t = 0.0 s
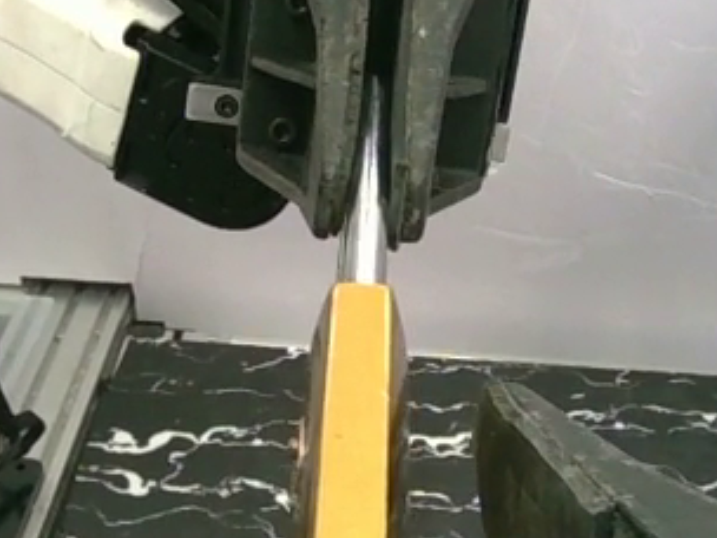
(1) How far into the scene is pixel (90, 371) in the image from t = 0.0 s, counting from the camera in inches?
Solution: around 30.7 inches
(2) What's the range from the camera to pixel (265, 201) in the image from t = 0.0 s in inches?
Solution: around 14.1 inches
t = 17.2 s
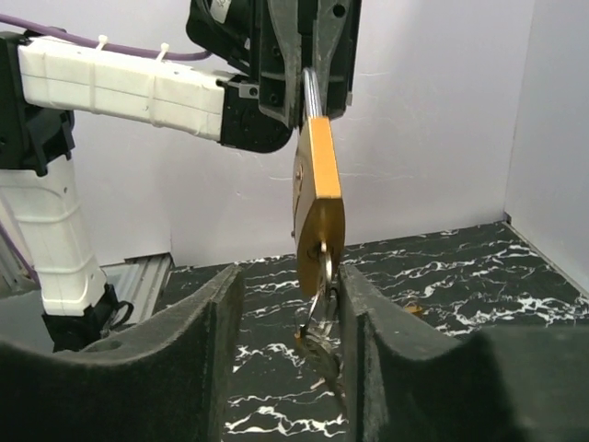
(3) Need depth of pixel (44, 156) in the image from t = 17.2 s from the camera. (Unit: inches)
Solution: around 16.1 inches
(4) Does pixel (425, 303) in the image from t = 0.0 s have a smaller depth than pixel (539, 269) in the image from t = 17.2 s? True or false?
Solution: false
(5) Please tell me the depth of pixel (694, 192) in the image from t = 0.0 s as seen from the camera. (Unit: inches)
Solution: around 30.8 inches
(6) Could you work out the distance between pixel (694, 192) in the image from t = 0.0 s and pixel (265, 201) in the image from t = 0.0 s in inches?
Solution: around 20.1 inches
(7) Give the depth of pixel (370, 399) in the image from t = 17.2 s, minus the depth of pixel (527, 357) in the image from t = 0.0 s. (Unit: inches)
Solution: -29.3 inches
